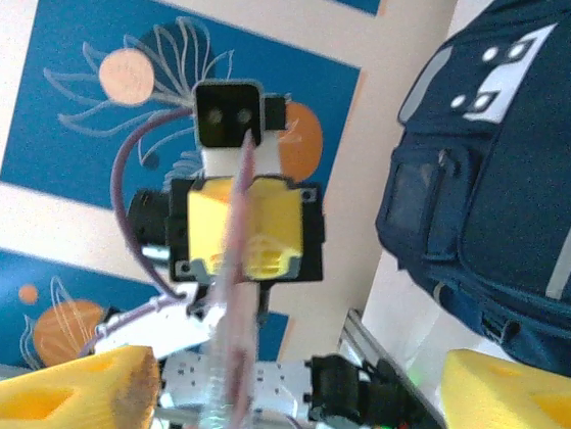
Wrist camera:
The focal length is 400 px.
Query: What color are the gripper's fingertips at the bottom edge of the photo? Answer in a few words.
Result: Yellow
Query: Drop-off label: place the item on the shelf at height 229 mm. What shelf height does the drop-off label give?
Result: The label gives a shelf height of 229 mm.
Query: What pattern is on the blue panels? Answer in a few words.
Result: Orange circles with pale, curving lines
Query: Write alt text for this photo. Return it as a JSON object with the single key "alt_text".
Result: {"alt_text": "Wrist camera view of a robot arm with yellow and black parts, blue panels with orange circles and pale lines, and a dark blue bag on the right."}
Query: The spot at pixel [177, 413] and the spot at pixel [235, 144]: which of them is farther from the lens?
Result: the spot at pixel [177, 413]
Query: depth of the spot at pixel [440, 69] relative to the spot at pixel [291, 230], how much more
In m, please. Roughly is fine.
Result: 0.30 m
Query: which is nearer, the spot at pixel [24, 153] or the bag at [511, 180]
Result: the bag at [511, 180]
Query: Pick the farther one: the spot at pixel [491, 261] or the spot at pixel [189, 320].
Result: the spot at pixel [189, 320]
